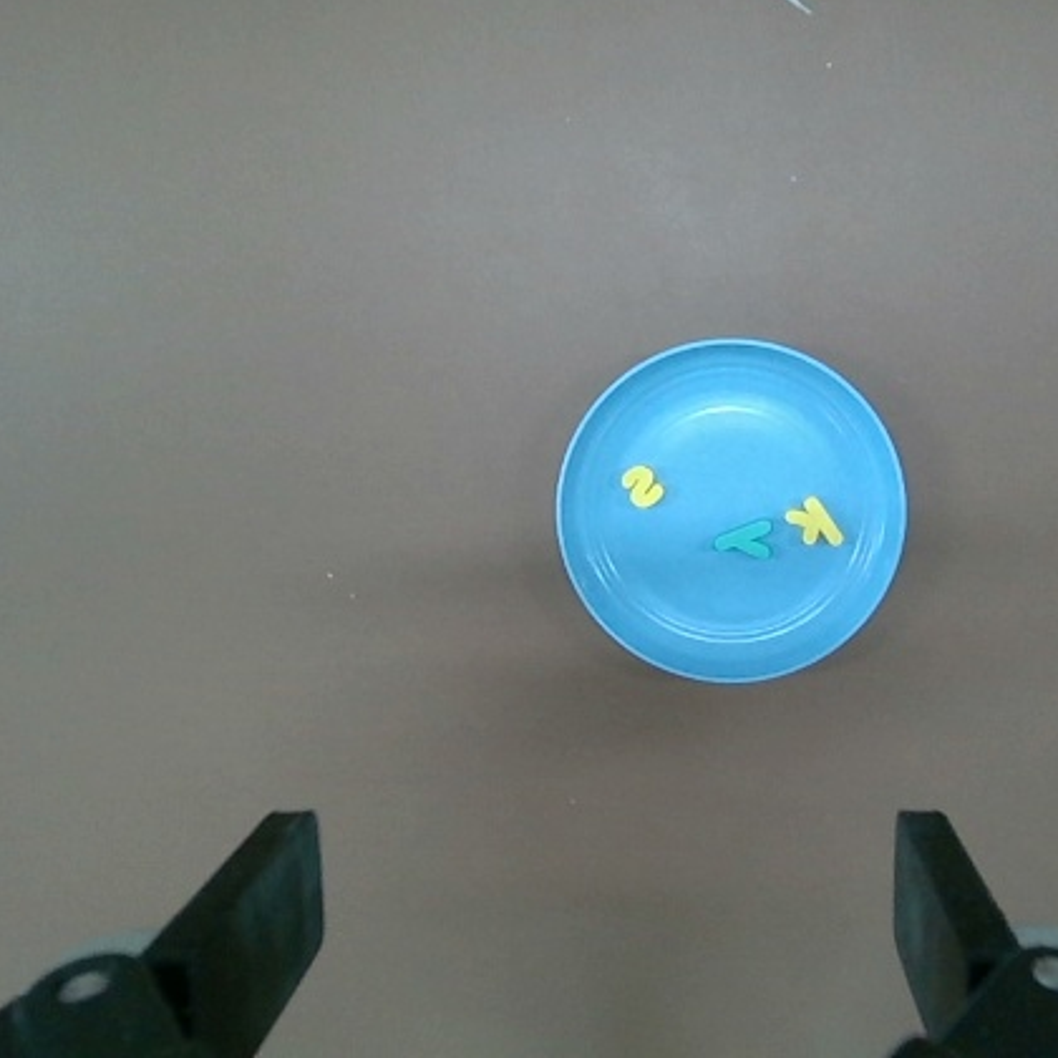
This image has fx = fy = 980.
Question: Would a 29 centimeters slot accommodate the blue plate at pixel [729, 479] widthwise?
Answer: Yes.

